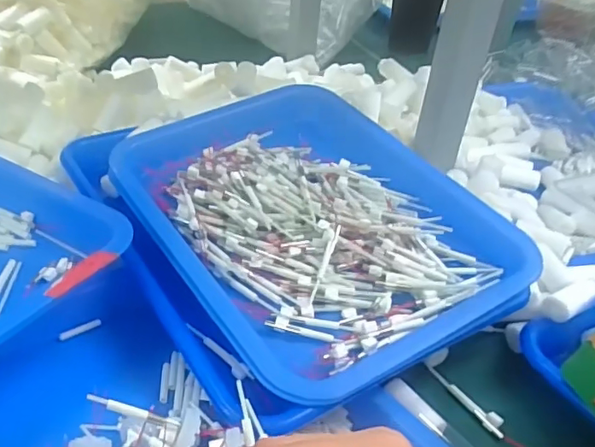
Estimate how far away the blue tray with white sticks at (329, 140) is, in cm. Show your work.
Edge pixels: (226, 104), (416, 363)
Real size ≈ 24.5 cm
Size in the image = √((416 - 226)² + (363 - 104)²) = 321 px
Focal length ≈ 550 px
Depth = focal length · real size / size in the image = 550 · 24.5 / 321 = 42.0 cm
